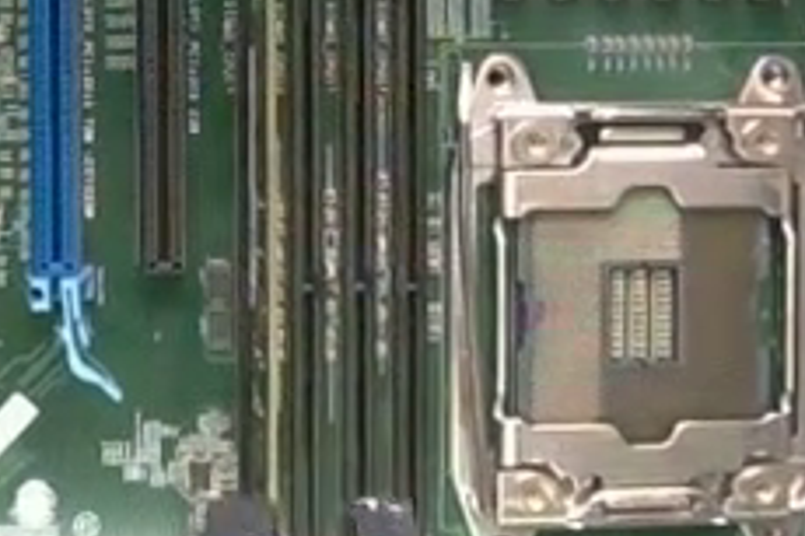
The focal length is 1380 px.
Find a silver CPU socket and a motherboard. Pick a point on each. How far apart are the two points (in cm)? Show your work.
Silver CPU socket: at (638, 250), depth: about 27.5 cm
Motherboard: at (274, 40), depth: about 27.0 cm
Offset across the image: about 8.4 cm
Depth offset = 27.5 - 27.0 = 0.5 cm
Straight-line distance = sqrt(offset across the image^2 + depth offset^2) = sqrt(8.4^2 + 0.5^2) = 8.4 cm
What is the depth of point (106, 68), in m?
0.271
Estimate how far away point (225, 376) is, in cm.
27.4
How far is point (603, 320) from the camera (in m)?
0.275
